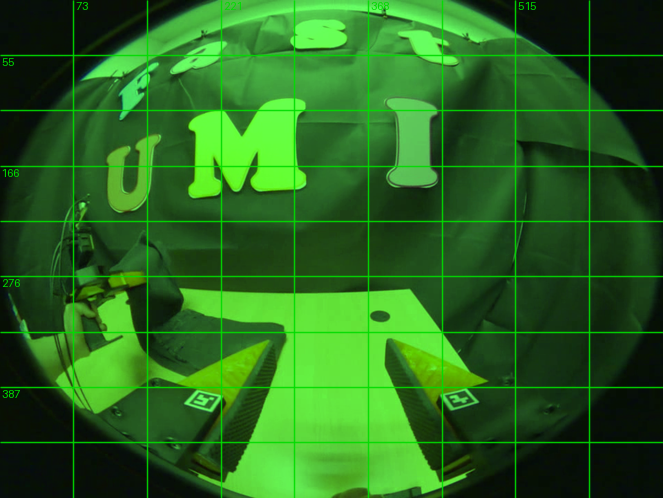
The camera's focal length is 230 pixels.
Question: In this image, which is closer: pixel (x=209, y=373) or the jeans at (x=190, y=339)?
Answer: Pixel (x=209, y=373).

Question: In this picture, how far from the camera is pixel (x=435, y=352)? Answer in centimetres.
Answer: 43.5 centimetres.

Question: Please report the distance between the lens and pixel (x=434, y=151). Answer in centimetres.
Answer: 52.7 centimetres.

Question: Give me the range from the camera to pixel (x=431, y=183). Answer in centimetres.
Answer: 57.0 centimetres.

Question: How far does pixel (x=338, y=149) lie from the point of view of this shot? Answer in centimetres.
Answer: 56.6 centimetres.

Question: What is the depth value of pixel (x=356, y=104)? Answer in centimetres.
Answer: 51.9 centimetres.

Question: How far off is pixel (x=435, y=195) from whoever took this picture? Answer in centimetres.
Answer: 59.5 centimetres.

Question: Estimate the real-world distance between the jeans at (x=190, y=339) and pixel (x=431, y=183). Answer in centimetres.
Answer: 80.7 centimetres.

